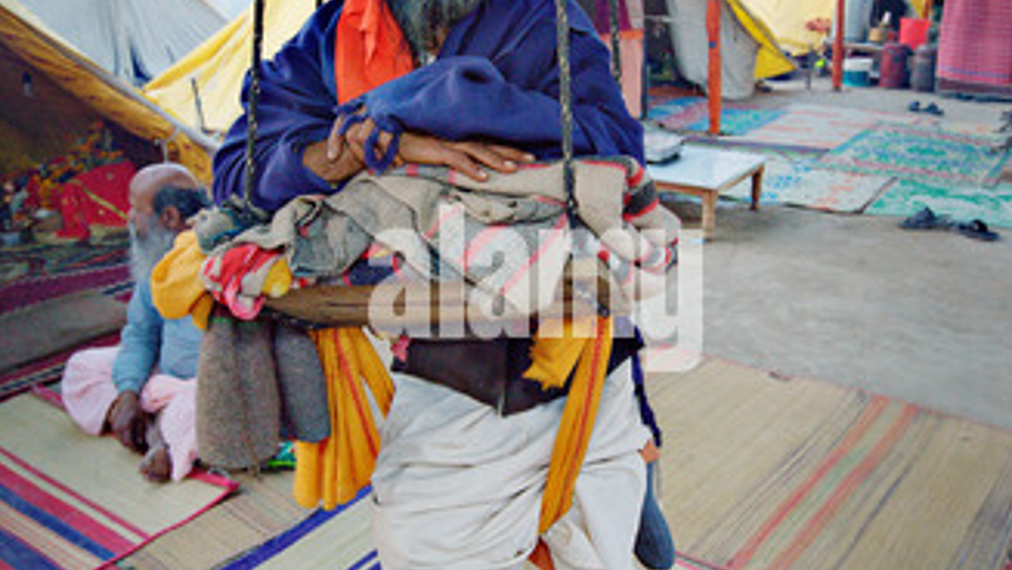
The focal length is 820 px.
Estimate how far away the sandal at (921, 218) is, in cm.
546.9
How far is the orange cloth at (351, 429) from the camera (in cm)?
144.6
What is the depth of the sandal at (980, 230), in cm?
527.1
